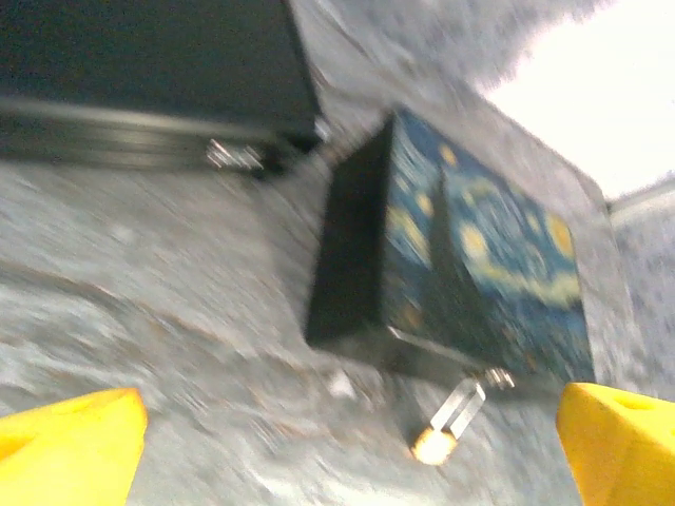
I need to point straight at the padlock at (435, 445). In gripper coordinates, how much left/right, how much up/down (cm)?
right 6.7 centimetres; down 19.3 centimetres

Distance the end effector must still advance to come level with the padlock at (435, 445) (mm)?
150 millimetres

